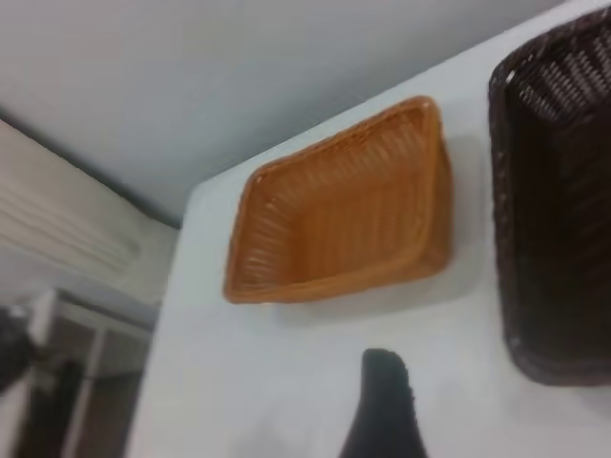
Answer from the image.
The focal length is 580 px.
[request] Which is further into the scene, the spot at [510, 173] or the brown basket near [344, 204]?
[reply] The brown basket near [344, 204]
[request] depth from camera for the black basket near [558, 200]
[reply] Approx. 0.526 m
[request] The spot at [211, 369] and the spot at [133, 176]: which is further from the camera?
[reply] The spot at [133, 176]
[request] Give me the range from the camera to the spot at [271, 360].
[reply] Approx. 0.715 m
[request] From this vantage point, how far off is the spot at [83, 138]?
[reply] Approx. 0.949 m
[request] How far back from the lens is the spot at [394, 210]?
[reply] Approx. 0.662 m
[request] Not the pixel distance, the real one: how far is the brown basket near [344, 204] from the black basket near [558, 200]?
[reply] Approx. 0.267 m
